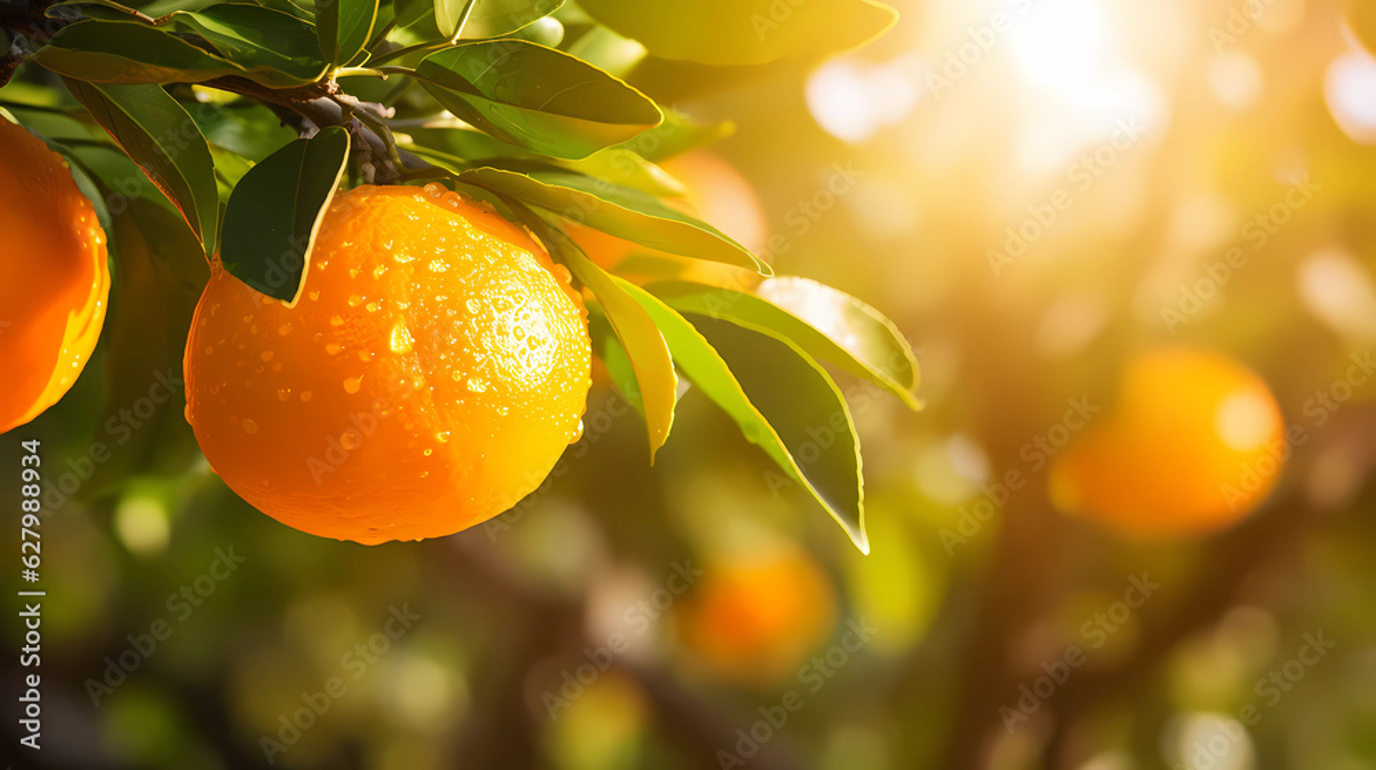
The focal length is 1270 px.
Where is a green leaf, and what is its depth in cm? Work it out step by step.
Position in the image: (619, 212)
Endpoints: (463, 173), (768, 267)
Span in the image = √((768 − 463)² + (267 − 173)²) = 319 px
Actual span ≈ 5.3 cm
Distance = focal length × actual span ÷ span in the image = 1270 × 5.3 ÷ 319 = 21.1 cm
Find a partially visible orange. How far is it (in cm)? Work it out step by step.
Position in the image: (392, 371)
Endpoints: (197, 437), (582, 308)
Span in the image = √((582 − 197)² + (437 − 308)²) = 406 px
Actual span ≈ 6.5 cm
Distance = focal length × actual span ÷ span in the image = 1270 × 6.5 ÷ 406 = 20.3 cm
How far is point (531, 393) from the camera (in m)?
0.209
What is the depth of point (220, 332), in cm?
20.2
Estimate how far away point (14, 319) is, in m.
0.217
